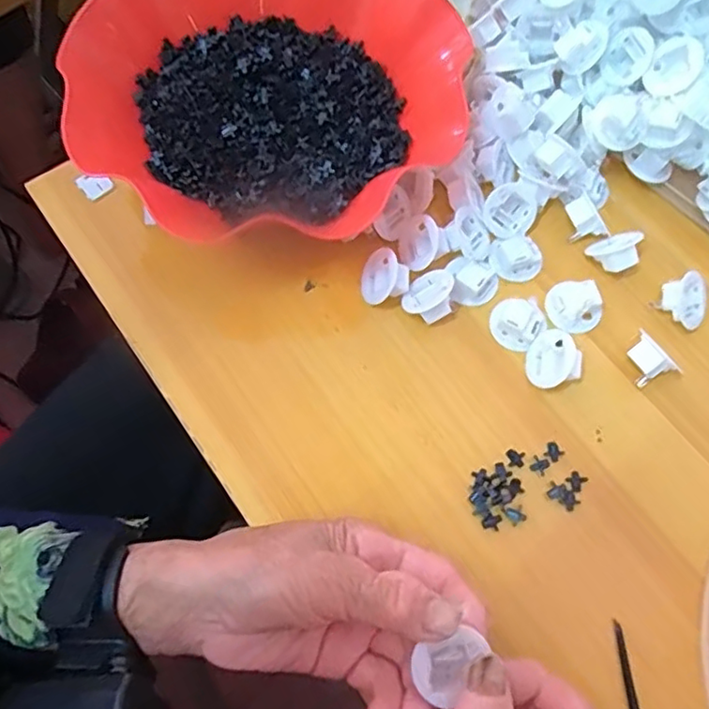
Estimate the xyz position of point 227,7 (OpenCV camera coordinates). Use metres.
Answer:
(-0.079, -0.215, 0.382)

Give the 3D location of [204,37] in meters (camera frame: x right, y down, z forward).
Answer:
(-0.092, -0.195, 0.378)

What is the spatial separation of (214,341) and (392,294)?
10.6 centimetres

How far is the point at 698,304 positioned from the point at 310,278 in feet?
0.73

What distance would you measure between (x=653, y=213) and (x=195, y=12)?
12.06 inches

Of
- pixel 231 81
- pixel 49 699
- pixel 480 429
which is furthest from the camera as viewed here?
pixel 231 81

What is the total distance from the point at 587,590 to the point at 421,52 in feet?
1.01

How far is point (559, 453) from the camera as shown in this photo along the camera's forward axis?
0.33 metres

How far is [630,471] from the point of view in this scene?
0.33m

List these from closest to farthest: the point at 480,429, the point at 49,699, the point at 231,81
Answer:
the point at 49,699
the point at 480,429
the point at 231,81

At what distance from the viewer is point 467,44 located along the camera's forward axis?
34.9 cm

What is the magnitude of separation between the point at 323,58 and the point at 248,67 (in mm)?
47

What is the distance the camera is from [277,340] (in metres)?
0.36

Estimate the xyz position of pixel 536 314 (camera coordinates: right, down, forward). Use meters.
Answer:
(0.104, -0.023, 0.351)

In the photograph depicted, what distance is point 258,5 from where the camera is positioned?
388mm

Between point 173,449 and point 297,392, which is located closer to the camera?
point 297,392

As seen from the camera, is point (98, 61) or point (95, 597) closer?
point (95, 597)

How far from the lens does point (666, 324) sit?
360mm

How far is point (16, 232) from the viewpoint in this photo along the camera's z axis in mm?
811

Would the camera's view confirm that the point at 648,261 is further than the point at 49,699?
Yes

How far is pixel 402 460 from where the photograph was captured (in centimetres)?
33.3

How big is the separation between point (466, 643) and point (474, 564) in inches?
2.50

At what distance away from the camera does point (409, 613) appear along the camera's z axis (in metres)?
0.24
